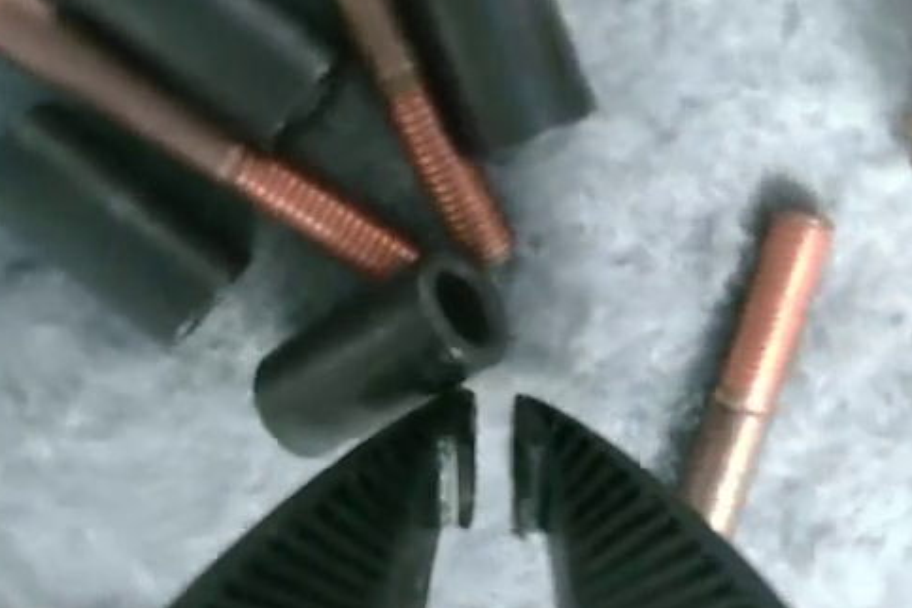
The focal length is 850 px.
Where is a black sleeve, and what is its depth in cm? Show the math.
Location: (380, 352)
Endpoints: (262, 415), (496, 289)
Size in the image = sqrt((496 - 262)**2 + (415 - 289)**2) = 266 px
True size ~ 3.7 cm
Depth = focal length * true size / size in the image = 850 * 3.7 / 266 = 11.8 cm
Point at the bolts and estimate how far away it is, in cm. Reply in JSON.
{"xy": [303, 201], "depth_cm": 11.7}
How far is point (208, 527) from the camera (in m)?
0.137
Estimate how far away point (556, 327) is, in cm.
12.9
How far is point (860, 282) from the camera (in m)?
0.127
